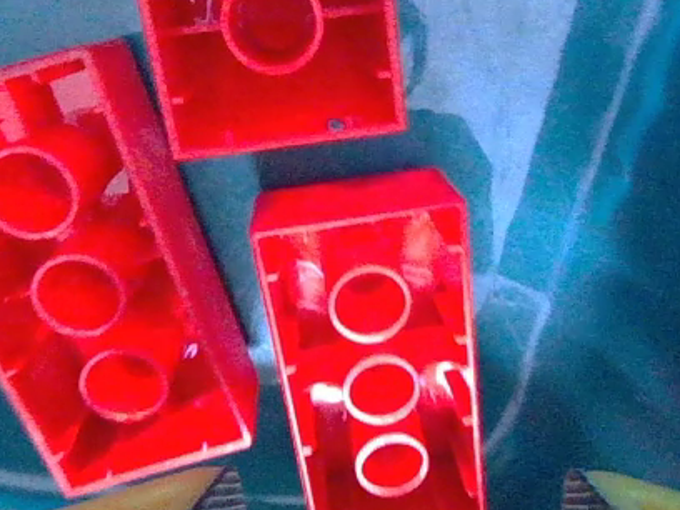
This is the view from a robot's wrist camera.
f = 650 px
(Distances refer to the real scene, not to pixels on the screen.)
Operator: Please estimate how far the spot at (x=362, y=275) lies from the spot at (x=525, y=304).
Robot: My estimate is 3.7cm.
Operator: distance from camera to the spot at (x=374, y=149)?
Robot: Roughly 11.3cm from the viewpoint.
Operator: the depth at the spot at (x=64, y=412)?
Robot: 10.7cm or so.
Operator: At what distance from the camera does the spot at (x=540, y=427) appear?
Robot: I'd estimate 13.0cm.
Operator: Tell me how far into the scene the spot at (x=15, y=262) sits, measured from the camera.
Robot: It's about 10.3cm away.
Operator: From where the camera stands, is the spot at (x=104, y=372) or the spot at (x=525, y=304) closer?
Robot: I'd say the spot at (x=104, y=372).
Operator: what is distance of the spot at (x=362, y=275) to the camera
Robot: Looks like 10.8cm.
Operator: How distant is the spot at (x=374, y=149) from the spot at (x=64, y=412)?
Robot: My estimate is 6.7cm.
